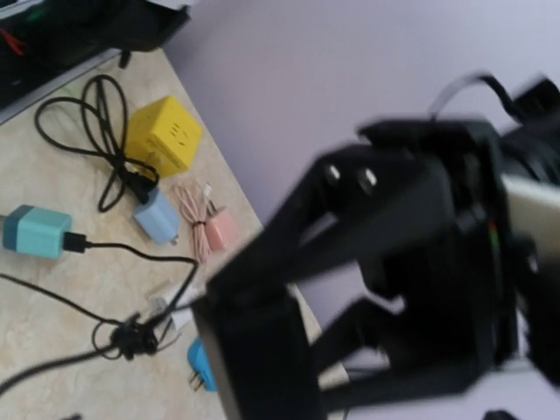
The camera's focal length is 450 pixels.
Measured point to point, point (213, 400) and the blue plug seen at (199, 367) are 5.6 cm apart.
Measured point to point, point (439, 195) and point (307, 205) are 5.3 cm apart.
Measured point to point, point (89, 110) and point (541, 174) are 40.2 cm apart.
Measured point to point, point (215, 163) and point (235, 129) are 7.0 cm apart.
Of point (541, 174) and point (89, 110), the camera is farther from point (89, 110).
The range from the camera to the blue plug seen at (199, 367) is 47.6 cm.
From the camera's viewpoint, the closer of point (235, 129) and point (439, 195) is point (439, 195).
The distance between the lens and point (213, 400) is 49.9 cm.
